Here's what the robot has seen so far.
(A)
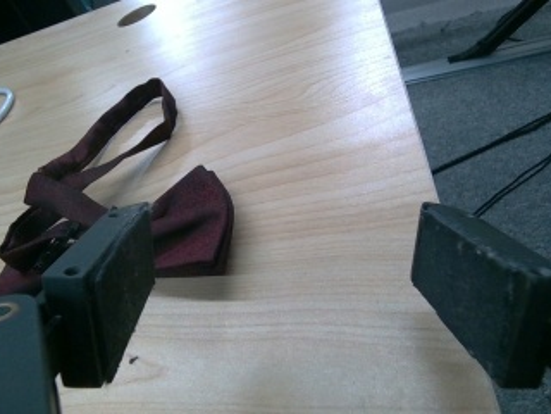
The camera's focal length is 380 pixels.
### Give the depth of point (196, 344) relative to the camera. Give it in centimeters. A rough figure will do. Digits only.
14

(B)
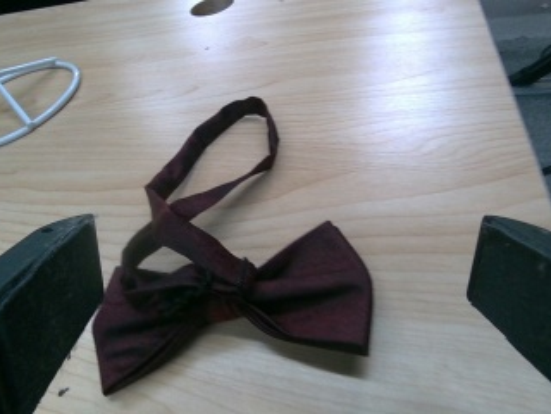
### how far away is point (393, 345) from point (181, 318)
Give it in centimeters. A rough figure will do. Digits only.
9

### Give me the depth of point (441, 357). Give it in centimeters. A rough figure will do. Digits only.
14

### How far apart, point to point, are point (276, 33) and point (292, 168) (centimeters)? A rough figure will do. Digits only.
17

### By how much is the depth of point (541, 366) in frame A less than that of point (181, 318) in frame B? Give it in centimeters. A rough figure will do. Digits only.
8

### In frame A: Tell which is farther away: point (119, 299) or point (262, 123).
point (262, 123)

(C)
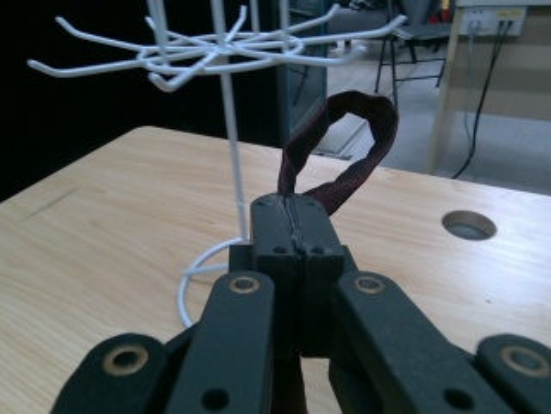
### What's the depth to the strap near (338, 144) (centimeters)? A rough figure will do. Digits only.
199

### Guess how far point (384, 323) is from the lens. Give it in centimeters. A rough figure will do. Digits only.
6

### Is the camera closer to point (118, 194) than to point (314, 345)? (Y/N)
N.

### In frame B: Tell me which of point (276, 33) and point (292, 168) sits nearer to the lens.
point (292, 168)

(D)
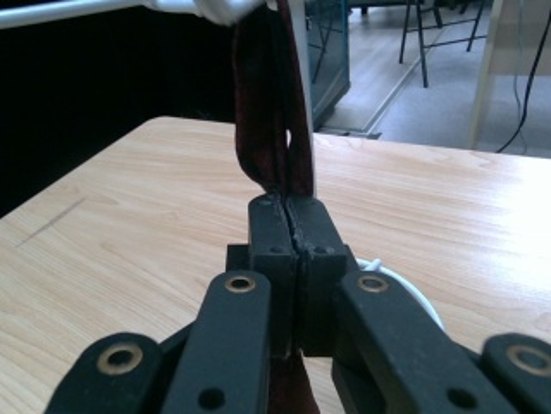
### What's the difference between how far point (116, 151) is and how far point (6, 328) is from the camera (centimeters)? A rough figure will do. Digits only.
22

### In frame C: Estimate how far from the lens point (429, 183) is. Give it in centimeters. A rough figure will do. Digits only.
45

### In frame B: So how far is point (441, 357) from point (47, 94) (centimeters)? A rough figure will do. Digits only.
38

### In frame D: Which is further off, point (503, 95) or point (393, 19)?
point (393, 19)

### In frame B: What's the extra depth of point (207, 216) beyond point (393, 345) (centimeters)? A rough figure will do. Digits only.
6

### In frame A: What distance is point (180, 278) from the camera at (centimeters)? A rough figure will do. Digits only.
16

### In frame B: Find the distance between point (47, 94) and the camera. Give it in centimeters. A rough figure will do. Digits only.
34

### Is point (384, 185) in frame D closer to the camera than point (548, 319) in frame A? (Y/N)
N.

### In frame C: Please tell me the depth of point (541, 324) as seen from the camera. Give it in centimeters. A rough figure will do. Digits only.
29

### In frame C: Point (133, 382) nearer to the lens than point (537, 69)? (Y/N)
Y.

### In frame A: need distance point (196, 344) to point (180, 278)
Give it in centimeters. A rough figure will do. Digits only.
3

